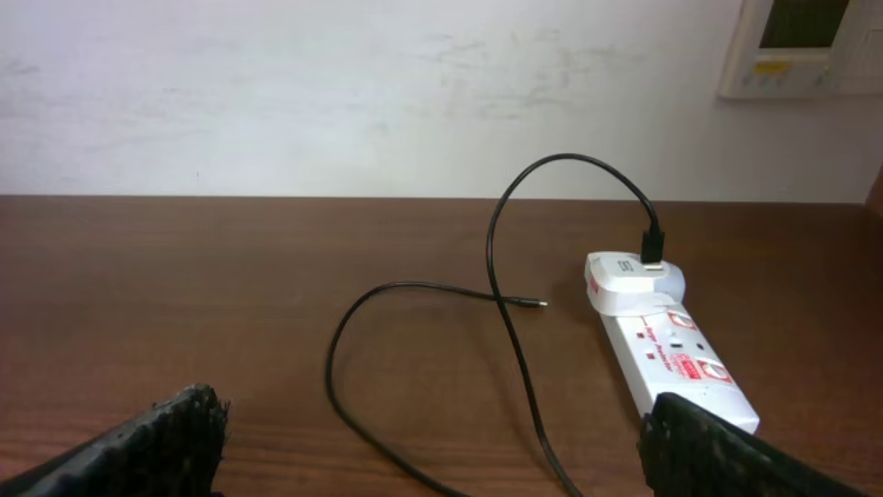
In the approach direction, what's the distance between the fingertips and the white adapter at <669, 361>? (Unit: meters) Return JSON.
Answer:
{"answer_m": 0.180}
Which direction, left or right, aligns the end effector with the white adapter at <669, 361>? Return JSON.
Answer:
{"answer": "right"}
